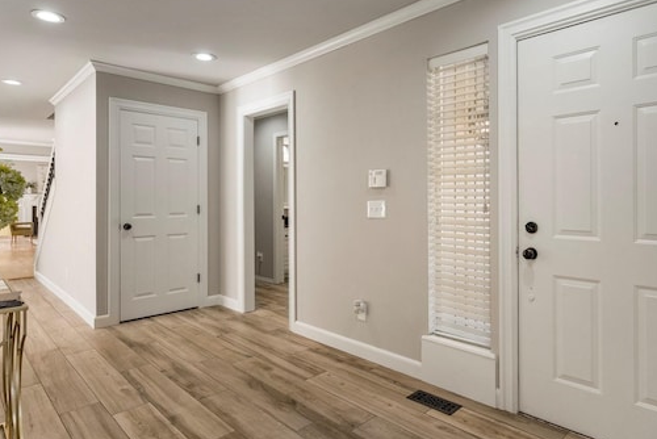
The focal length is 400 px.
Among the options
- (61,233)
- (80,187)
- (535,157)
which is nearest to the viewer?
(535,157)

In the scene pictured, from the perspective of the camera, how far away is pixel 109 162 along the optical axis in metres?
3.95

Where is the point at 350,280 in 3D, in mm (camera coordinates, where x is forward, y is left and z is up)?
(3192, -176, -473)

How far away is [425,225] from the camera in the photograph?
8.63 feet

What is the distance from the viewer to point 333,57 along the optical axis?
323 centimetres

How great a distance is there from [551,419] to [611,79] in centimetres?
176

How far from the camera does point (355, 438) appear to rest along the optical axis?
6.90 feet

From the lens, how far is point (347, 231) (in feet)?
10.5

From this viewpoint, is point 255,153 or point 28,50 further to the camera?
point 255,153

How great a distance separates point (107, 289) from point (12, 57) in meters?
2.26

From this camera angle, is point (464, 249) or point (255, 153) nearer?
point (464, 249)

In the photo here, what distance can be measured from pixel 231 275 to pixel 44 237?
3222 mm

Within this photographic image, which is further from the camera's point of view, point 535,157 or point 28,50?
point 28,50

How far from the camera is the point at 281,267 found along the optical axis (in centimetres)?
593

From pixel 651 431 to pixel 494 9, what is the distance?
2263 millimetres

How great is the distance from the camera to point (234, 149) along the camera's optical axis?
4.44 m

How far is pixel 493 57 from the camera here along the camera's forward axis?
2227mm

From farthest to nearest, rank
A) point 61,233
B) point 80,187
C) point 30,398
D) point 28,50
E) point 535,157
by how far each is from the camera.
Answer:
point 61,233 > point 80,187 > point 28,50 > point 30,398 > point 535,157

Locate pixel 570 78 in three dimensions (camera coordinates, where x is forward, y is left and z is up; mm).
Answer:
(1960, -1236, 720)

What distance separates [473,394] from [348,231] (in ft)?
4.60

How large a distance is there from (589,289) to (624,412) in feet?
1.87

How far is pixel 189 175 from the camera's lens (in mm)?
4464

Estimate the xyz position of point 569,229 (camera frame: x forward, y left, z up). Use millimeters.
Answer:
(2016, -1238, -49)
